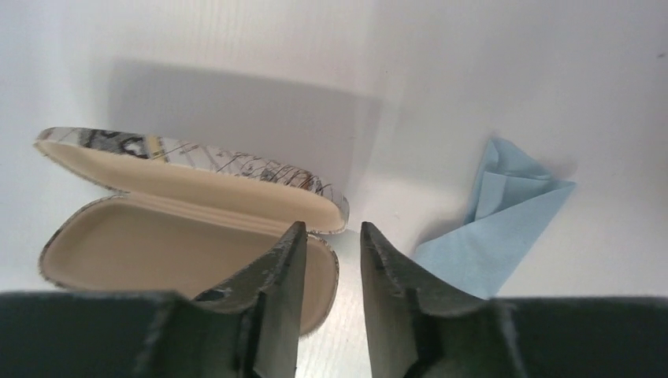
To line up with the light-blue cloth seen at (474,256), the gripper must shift right.
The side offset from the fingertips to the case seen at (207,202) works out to 7 centimetres left.
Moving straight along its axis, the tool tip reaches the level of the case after 3 centimetres.
